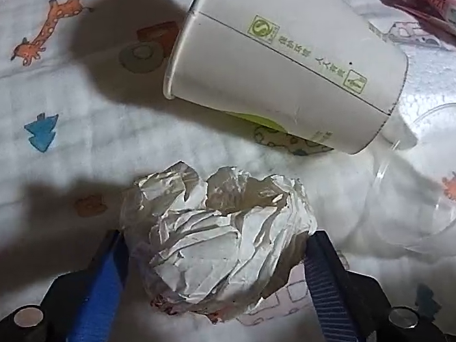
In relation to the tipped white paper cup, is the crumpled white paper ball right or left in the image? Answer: left
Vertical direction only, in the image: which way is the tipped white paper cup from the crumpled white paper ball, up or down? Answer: up
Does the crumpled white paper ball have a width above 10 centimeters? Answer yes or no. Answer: no
